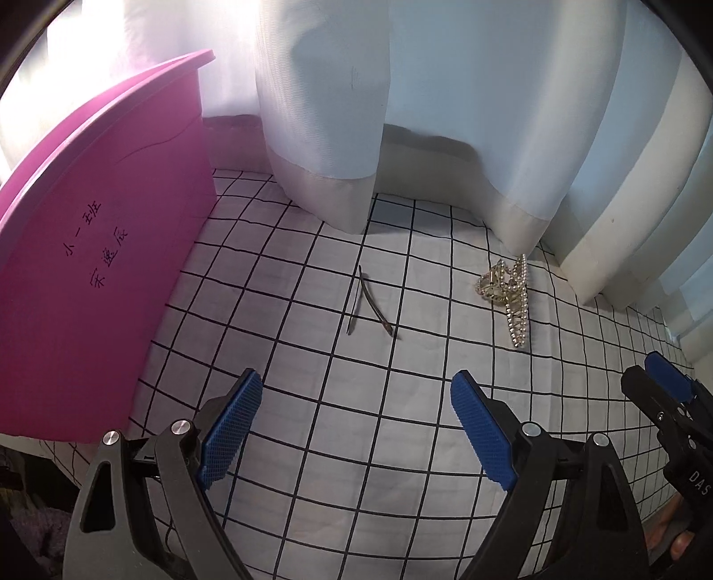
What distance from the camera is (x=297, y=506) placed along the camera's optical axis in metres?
0.152

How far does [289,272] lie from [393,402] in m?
0.145

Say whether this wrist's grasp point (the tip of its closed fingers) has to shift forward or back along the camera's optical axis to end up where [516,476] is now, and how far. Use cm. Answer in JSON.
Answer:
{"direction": "back", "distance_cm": 7.8}

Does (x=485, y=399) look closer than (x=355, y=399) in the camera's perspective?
Yes

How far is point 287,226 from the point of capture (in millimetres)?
273

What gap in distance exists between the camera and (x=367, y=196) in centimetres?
24.6

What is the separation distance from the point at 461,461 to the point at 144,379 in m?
0.276

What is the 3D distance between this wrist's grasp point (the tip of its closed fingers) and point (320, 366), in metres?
0.084

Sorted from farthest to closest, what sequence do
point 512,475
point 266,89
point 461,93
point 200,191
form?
point 200,191 > point 461,93 > point 266,89 > point 512,475

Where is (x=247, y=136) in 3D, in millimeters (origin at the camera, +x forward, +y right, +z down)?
(275, -136, -200)

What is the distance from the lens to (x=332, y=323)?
0.226m

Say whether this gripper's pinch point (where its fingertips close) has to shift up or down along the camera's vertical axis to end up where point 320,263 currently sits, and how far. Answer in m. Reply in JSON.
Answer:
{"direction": "up", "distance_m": 0.068}

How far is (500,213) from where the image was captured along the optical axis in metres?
0.258

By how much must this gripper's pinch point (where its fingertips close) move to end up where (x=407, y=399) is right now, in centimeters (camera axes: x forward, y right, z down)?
(6.9, 3.9, 4.3)

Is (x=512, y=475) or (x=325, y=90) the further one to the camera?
(x=325, y=90)

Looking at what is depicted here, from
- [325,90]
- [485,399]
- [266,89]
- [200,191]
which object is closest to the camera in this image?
[485,399]

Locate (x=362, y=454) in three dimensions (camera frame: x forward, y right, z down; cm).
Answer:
(17.7, 0.3, 11.4)

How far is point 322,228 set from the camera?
0.903 ft

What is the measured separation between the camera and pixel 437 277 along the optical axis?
0.257 meters

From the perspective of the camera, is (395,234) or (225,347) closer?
(225,347)

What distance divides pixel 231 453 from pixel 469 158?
1.049ft

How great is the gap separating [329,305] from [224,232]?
0.474ft

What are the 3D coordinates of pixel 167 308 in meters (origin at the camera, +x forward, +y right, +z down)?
(0.214, -0.180, 0.009)

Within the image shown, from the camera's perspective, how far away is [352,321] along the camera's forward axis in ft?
0.749

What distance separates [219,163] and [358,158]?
23.0 centimetres

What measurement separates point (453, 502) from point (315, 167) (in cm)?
29.8

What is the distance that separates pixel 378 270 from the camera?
0.255 meters
